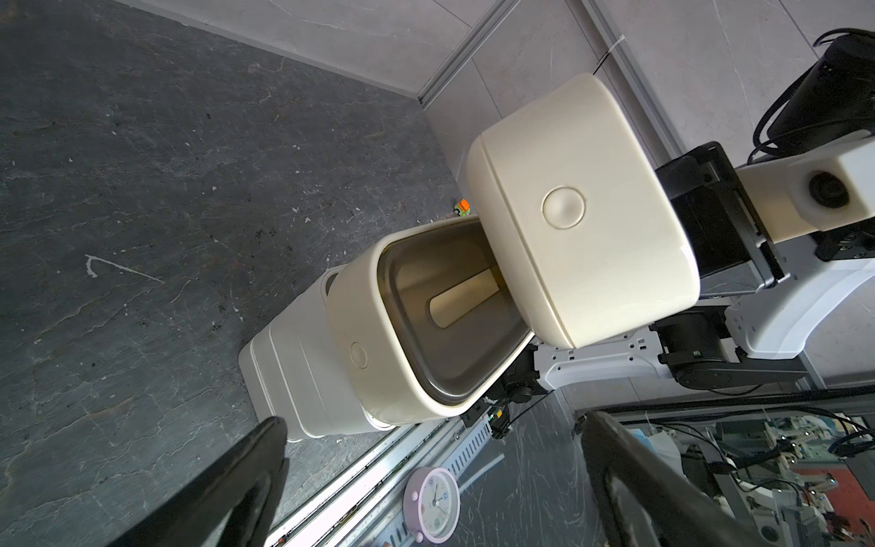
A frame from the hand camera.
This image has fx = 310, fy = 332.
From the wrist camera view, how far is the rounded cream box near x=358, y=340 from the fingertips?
Around 0.107 meters to the rounded cream box near x=358, y=340.
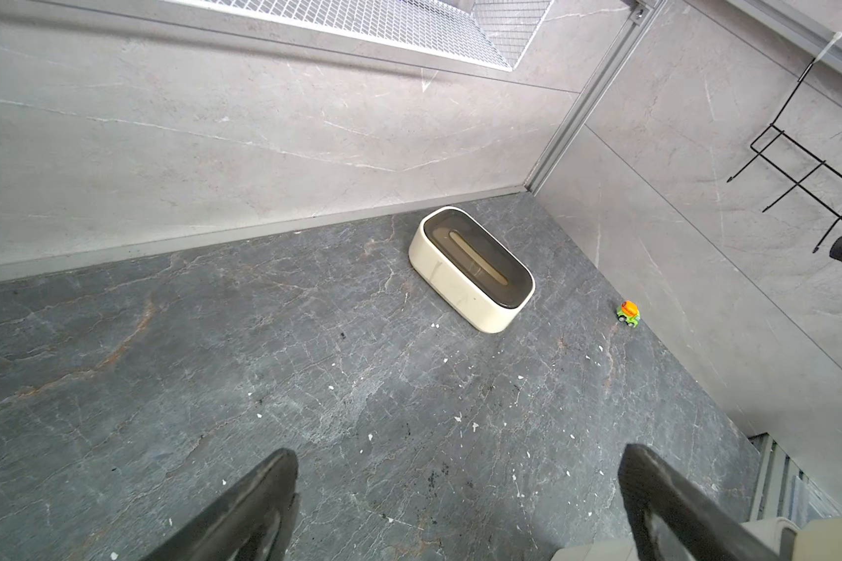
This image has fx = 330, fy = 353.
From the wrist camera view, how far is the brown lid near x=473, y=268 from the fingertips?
Around 0.412 meters to the brown lid near x=473, y=268.
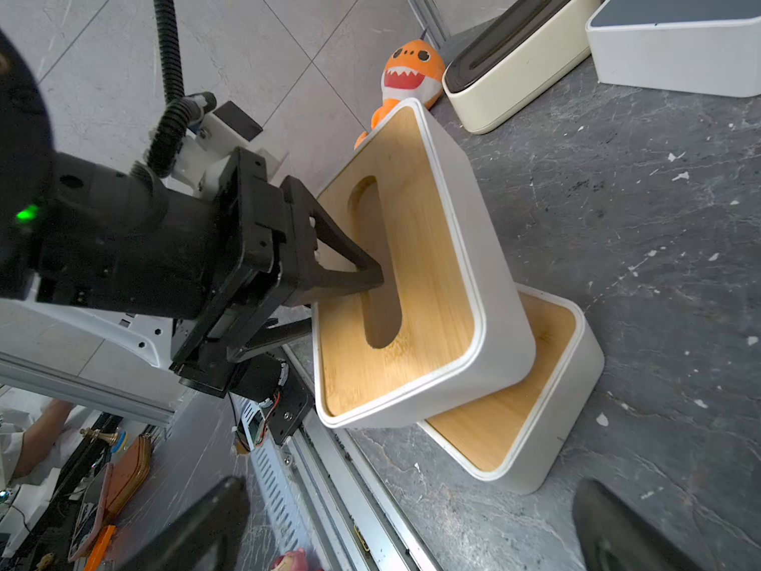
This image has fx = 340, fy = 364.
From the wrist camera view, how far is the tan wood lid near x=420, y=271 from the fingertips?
Around 0.104 meters to the tan wood lid near x=420, y=271.
